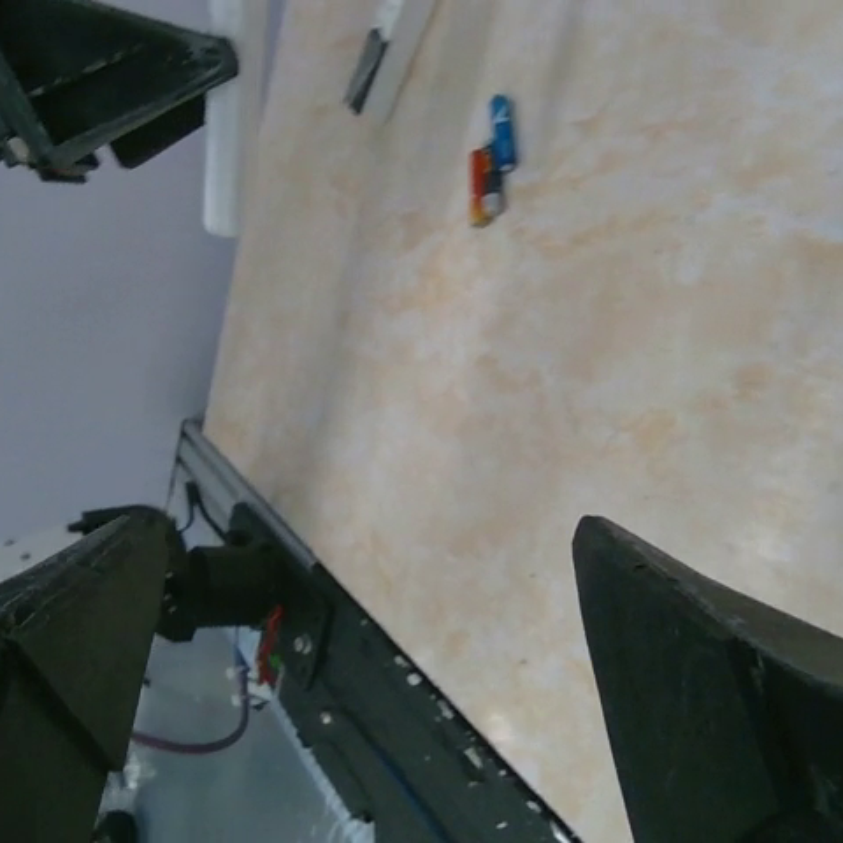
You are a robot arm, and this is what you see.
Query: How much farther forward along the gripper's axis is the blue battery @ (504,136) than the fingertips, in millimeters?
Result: 301 millimeters.
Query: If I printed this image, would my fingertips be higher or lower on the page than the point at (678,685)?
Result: Higher.
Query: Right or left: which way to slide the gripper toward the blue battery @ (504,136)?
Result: Right.
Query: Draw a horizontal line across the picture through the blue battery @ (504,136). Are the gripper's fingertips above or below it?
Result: Below.
